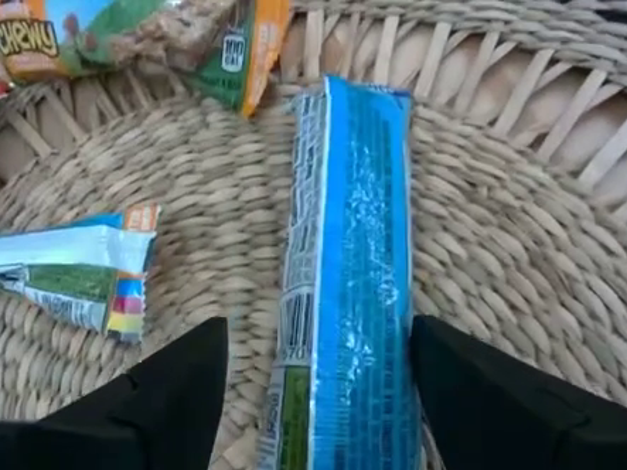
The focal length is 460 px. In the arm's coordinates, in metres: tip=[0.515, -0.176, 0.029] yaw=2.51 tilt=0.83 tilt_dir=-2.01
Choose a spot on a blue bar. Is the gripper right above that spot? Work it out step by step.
Blue bar: at (346, 283)
Going straight down, the gripper lands at: (323, 339)
Error right in the picture ≈ 0.007 m
Error up in the picture ≈ 0.010 m
Picture right, in the arm's axes = (cos(yaw), sin(yaw)) = (cos(2.51), sin(2.51)) = (-0.807, 0.590)
Picture up, in the arm's axes = (-sin(yaw), cos(yaw)) = (-0.590, -0.807)
Move = error right * picture right + error up * picture up = 0.007 * (-0.807, 0.590) + 0.010 * (-0.590, -0.807) = (-0.012, -0.004) m
Goal = tip + move = (0.515, -0.176) + (-0.012, -0.004) = (0.503, -0.180) m
Distance to move = sqrt((-0.012)^2 + (-0.004)^2) = 0.013 m
Lined up (within 0.02 m)? 0.013 < 0.02, so yes
